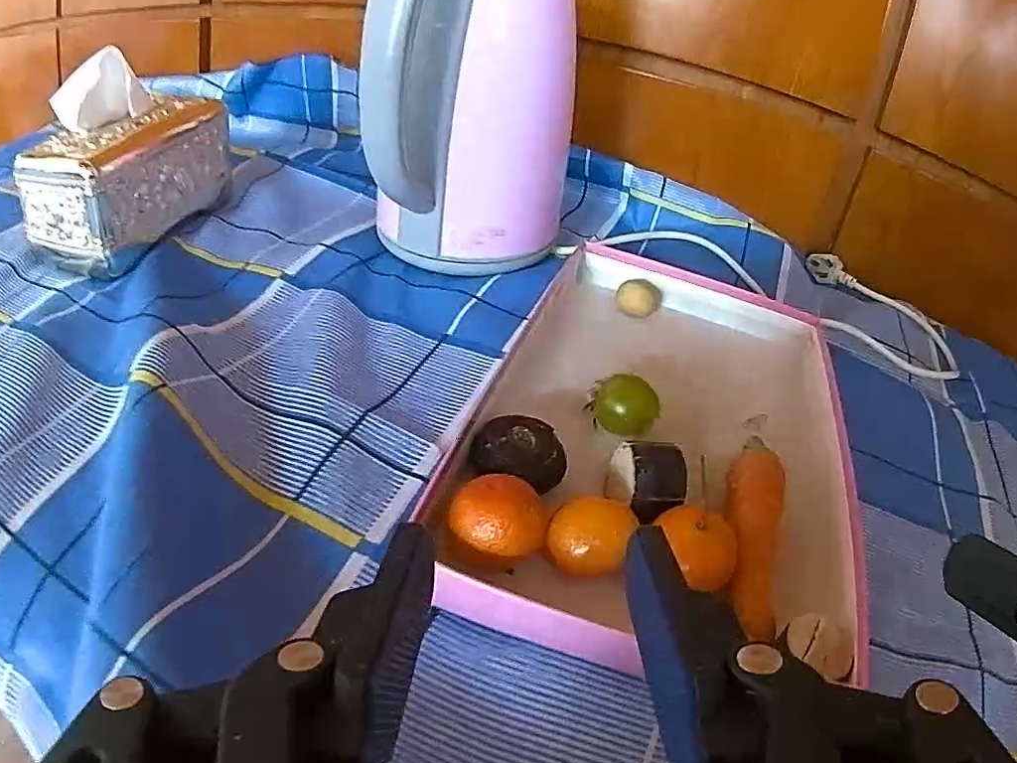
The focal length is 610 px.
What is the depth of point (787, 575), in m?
0.258
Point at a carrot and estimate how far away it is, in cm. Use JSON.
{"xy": [760, 524], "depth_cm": 24.9}
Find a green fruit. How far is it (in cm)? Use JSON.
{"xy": [628, 402], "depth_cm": 30.8}
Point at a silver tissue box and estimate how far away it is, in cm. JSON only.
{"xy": [125, 184], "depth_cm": 35.2}
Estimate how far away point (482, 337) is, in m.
0.369
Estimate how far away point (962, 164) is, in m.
0.454
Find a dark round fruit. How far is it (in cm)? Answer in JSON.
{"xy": [520, 453], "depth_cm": 26.3}
